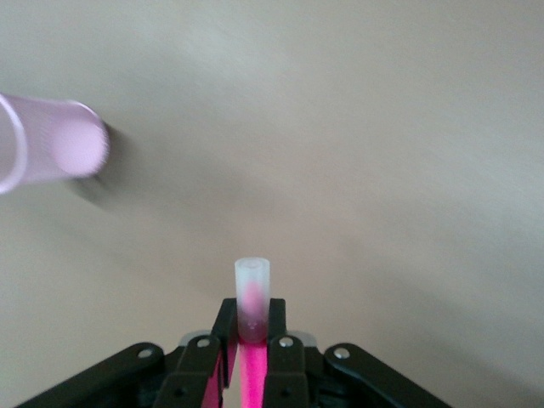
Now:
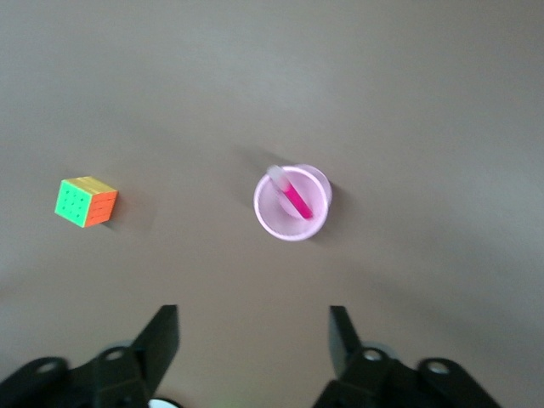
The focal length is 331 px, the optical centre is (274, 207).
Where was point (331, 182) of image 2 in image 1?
[107, 123]
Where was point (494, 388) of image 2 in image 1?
hidden
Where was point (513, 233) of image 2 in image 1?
[330, 182]
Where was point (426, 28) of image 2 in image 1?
out of view
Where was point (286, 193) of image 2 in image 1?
out of view
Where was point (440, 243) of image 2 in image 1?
[242, 201]
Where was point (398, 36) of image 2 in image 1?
out of view
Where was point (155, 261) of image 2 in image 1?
out of view
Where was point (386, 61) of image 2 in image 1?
out of view
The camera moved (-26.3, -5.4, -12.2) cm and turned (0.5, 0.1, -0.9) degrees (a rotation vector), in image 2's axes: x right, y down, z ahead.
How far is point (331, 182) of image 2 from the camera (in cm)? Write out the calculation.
In image 1: (107, 123)
Lens distortion: small
Corrected for the turn = (107, 123) rotated by (-0.5, -0.1, 0.9) degrees = (108, 123)
Disparity in x = 108 − 331 = -223 px
Pixels from centre = 108 − 274 = -166 px
Depth = (focal length × move right − pixels from centre × move ahead) ÷ disparity = (331 × (-26.3) − (-166) × (-12.2)) ÷ (-223) = (-8705.3 − 2025.2) ÷ (-223) = -10730.5 ÷ (-223) = 48.1 cm
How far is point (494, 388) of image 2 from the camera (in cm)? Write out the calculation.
In image 1: hidden, so can't triangulate
Estimated depth ≈ 47.3 cm
